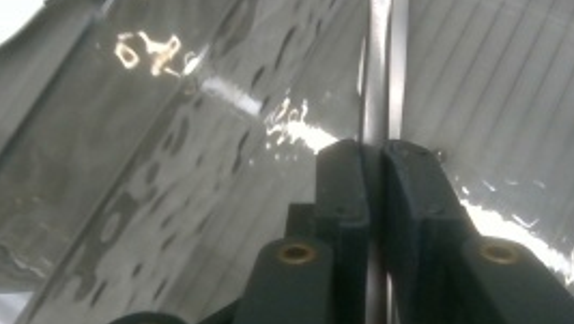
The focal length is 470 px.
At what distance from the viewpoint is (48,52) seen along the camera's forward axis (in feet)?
0.810

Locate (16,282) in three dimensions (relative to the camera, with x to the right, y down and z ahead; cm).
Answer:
(-9.7, 4.3, 17.8)

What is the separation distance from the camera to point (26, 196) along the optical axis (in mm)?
162

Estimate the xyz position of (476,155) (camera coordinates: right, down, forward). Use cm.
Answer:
(8.1, -0.3, 19.4)

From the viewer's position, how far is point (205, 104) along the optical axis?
0.160 meters

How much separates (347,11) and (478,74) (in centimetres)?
6.9

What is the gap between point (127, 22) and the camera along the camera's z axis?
165mm

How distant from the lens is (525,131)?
192 mm

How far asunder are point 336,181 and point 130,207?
3.50 inches

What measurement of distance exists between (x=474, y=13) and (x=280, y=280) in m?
0.190

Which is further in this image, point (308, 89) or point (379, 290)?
point (308, 89)

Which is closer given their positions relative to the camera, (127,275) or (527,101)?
(127,275)

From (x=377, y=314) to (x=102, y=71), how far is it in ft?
0.415

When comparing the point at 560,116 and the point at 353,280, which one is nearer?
the point at 353,280

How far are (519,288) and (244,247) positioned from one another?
0.153m

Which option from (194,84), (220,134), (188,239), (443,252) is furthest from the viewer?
(188,239)

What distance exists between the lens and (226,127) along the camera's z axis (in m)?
0.181

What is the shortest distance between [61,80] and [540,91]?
0.187m

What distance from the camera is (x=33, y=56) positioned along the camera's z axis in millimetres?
248

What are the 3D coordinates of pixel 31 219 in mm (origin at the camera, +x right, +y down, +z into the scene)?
(-87, 20, 169)

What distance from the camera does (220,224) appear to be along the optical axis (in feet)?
0.680

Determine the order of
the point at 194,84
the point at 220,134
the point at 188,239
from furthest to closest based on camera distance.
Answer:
1. the point at 188,239
2. the point at 220,134
3. the point at 194,84

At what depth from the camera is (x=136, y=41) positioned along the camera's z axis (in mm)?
174
